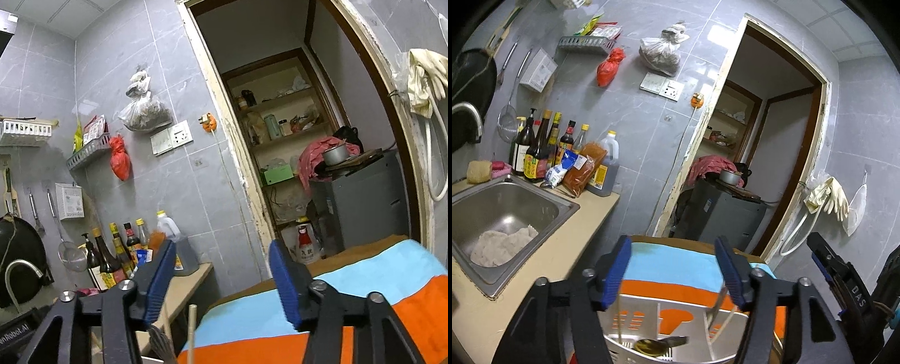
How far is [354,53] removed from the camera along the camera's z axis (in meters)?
0.935

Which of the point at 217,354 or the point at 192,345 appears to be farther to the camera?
the point at 217,354

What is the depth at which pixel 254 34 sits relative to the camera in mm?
1547

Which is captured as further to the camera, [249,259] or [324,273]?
[249,259]

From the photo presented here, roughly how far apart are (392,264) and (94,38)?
5.466 feet

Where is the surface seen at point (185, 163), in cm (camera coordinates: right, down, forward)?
(-14.5, -6.9, 77.7)

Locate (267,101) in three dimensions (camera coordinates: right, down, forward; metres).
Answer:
(0.430, -0.796, 1.914)

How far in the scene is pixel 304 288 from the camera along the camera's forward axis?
8.0 centimetres

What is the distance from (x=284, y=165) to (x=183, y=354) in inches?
67.97

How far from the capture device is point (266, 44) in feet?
5.759

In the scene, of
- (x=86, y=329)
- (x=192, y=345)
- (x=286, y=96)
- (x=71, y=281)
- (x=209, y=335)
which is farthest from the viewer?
(x=286, y=96)

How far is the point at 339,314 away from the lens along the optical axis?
0.060 m

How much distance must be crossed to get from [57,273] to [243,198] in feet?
2.667

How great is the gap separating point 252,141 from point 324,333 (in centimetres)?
197.7

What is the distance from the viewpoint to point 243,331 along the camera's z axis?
0.299 metres

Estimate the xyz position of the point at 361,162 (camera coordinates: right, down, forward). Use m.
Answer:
(0.774, -0.118, 0.996)

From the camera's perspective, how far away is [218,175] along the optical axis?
2.469 ft

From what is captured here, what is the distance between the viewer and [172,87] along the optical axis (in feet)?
2.534

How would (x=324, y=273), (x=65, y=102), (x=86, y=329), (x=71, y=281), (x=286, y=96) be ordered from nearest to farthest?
(x=86, y=329)
(x=324, y=273)
(x=71, y=281)
(x=65, y=102)
(x=286, y=96)

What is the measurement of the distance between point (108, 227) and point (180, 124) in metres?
0.605

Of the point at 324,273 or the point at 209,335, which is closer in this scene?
the point at 209,335

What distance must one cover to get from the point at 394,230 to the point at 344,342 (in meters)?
1.085

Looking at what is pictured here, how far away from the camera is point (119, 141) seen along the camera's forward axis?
0.799 m
